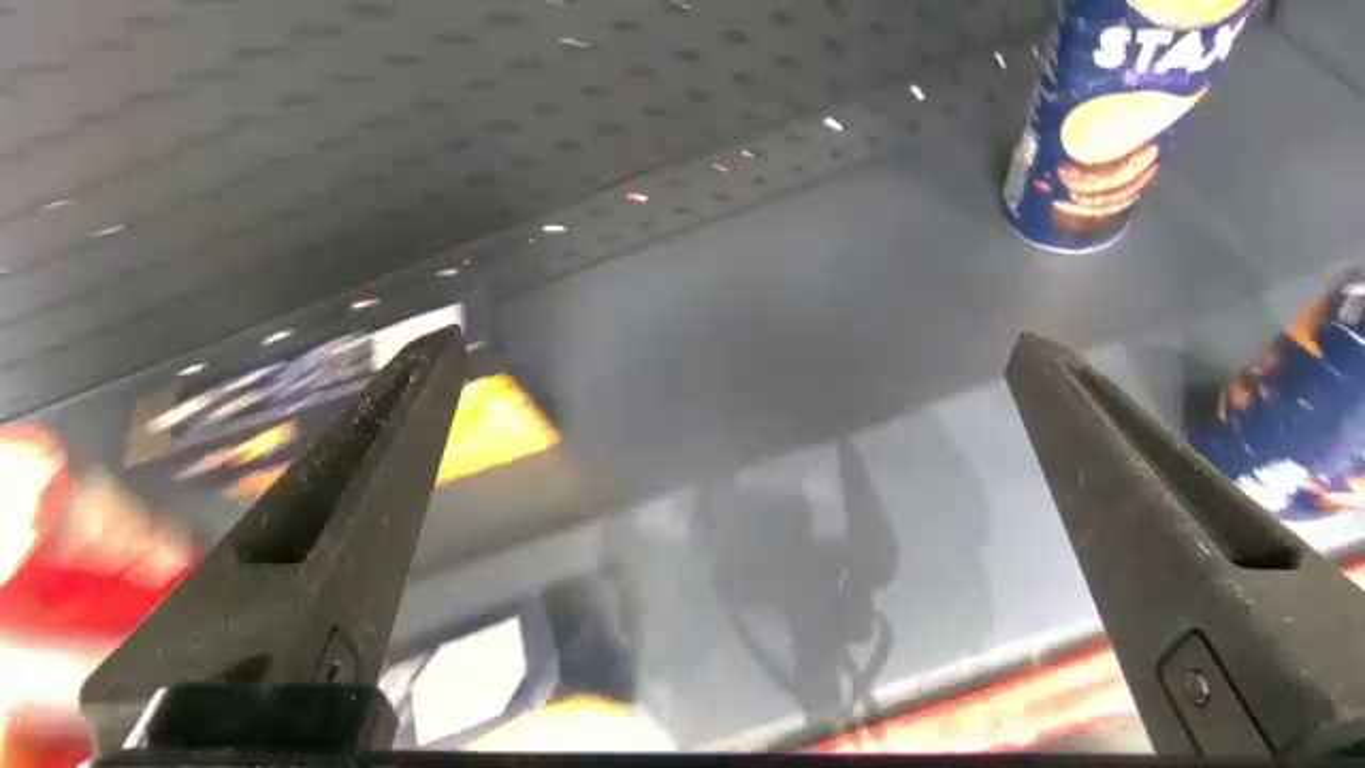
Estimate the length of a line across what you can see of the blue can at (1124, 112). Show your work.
True size ≈ 6.7 cm
Edge pixels: (1042, 66), (1172, 139)
Size in pixels = sqrt((1172 - 1042)^2 + (139 - 66)^2) = 149 px
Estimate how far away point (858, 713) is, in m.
0.29
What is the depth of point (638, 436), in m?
0.37
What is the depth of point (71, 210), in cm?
31.2
